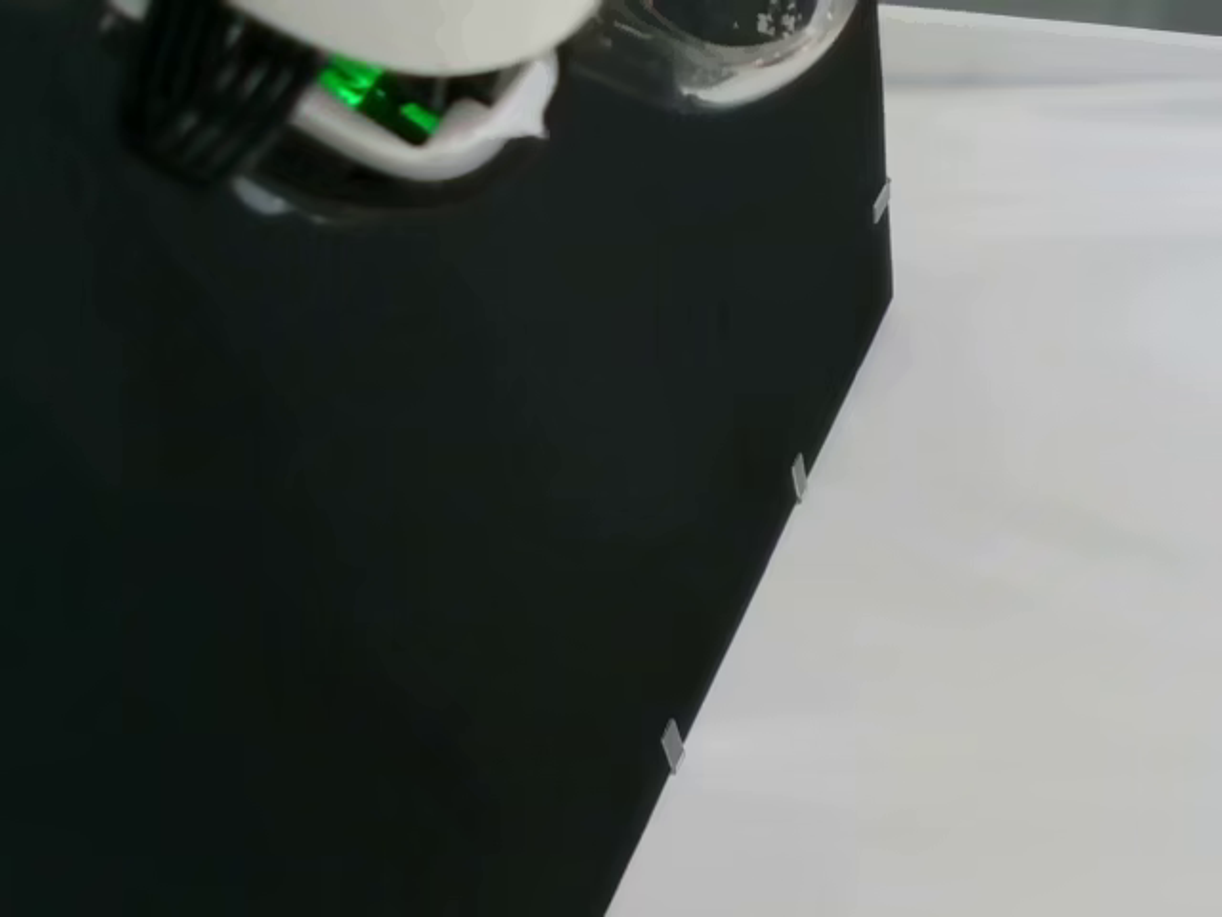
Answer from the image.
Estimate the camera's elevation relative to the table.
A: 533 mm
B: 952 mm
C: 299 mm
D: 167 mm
C

